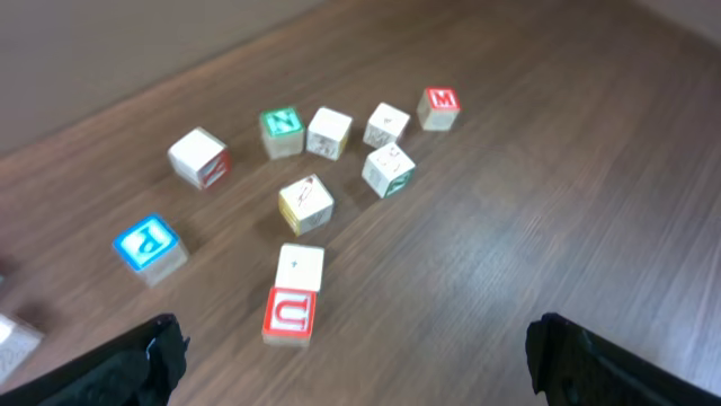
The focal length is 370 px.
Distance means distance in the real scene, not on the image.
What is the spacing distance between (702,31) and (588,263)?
55.0cm

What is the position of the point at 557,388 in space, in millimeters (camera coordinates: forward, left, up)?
(88, -47, -45)

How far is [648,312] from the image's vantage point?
30.7 cm

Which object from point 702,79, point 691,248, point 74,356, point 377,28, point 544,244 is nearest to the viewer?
point 74,356

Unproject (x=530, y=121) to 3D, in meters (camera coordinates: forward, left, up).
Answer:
(0.407, -0.188, 0.093)

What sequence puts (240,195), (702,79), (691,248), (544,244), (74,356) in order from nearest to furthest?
(74,356) → (240,195) → (544,244) → (691,248) → (702,79)

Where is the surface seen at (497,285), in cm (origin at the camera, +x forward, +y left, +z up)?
(29.7, -11.1, -6.7)

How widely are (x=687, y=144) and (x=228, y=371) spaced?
546 mm

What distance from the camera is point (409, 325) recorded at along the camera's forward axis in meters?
0.269

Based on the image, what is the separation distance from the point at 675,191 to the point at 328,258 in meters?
0.382

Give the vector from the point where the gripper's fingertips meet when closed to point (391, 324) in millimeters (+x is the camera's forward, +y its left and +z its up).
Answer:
(173, -23, -54)

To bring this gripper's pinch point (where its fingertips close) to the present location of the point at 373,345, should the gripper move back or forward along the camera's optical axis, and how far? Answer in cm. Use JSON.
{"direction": "forward", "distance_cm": 16.3}

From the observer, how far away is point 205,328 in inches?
9.69

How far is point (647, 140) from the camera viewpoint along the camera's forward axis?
0.425 metres

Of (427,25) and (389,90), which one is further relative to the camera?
(427,25)

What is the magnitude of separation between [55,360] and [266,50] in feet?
1.077

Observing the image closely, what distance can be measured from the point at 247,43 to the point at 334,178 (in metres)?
0.198

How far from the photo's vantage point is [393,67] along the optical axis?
41.8 cm

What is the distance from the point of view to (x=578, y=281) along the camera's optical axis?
1.023 ft

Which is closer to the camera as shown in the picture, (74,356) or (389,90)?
(74,356)

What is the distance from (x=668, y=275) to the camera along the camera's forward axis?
1.082 feet

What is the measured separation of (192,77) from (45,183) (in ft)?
0.512

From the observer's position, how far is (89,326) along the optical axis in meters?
0.235

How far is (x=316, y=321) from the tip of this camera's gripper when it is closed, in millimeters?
175

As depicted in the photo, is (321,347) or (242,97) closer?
(321,347)

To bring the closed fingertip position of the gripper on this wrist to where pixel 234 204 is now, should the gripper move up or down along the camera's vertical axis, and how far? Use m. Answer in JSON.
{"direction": "up", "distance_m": 0.033}

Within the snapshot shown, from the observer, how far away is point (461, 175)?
351 mm
